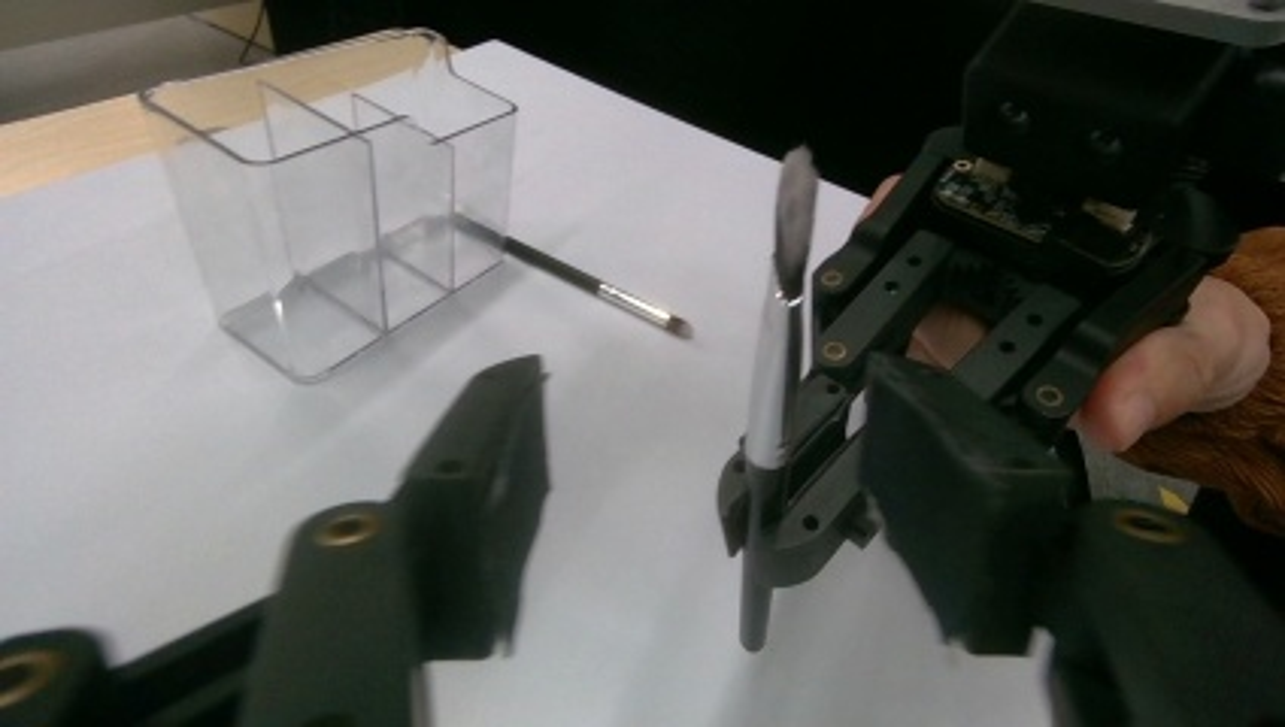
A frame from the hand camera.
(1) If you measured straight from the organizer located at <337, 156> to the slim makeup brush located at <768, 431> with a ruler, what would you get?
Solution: ~187 mm.
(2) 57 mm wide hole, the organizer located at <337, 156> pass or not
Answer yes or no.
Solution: No.
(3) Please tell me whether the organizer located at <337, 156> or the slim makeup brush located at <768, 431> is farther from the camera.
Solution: The organizer.
